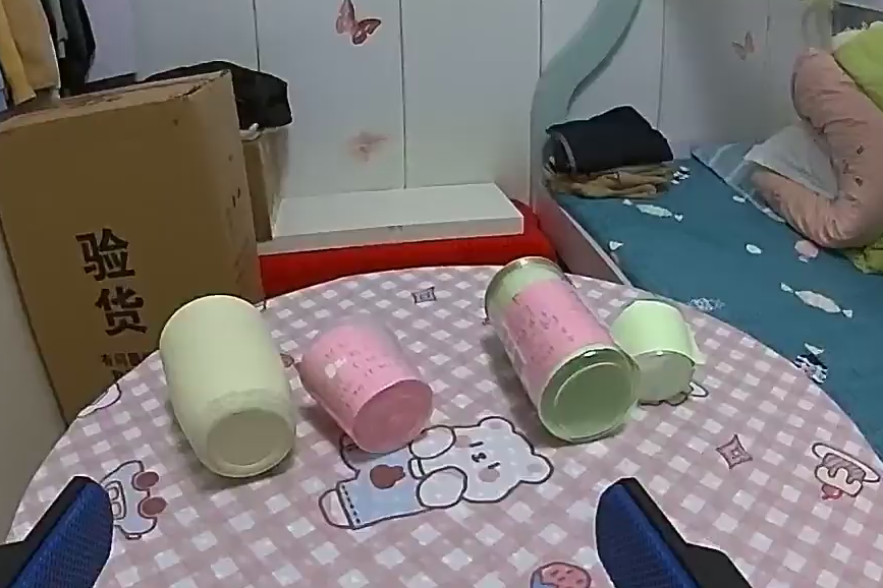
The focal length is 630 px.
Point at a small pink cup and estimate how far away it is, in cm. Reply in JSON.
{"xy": [367, 393], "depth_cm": 35.6}
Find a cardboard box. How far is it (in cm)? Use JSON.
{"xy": [125, 225], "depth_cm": 107.8}
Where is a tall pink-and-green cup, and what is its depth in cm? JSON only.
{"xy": [563, 362], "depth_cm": 34.6}
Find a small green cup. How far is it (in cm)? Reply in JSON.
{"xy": [657, 352], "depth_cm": 37.4}
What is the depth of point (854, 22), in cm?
141.2
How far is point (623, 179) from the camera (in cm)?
149.1
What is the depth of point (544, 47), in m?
1.62
